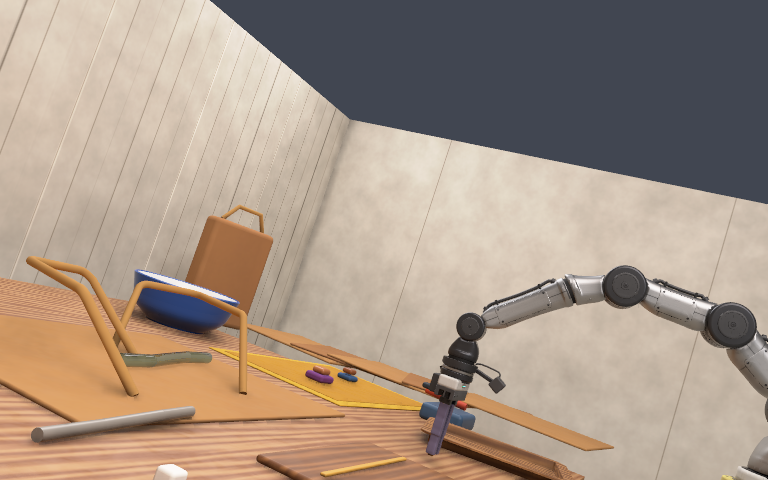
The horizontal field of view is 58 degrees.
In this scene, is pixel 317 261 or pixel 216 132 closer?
pixel 216 132

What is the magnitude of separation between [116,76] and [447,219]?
1651 mm

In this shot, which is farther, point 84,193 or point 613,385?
point 613,385

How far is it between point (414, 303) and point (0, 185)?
6.136ft

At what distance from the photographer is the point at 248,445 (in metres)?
1.004

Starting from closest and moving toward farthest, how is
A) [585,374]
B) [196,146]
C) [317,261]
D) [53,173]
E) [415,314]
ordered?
[53,173] → [196,146] → [585,374] → [415,314] → [317,261]

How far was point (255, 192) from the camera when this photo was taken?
314.4 cm

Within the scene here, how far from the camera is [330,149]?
11.831ft

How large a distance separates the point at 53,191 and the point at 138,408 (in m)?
1.492

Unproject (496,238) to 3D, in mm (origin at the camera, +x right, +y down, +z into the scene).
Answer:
(527, -7, 3243)

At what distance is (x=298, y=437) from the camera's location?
1156 mm

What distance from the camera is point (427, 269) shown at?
3.345 meters

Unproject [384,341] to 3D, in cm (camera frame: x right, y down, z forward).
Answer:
(0.2, 49.1, 335.3)

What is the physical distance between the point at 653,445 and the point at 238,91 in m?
2.229

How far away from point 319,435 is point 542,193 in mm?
2224

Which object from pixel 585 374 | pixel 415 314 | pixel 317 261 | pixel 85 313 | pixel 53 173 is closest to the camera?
pixel 85 313

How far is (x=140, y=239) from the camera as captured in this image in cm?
260.3

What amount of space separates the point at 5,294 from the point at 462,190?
2188 millimetres

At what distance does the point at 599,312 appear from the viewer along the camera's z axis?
299.2 centimetres

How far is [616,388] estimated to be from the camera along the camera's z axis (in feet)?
9.516

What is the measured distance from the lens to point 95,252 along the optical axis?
2.433 m

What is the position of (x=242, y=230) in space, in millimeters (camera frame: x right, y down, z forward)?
(-496, -33, 2429)
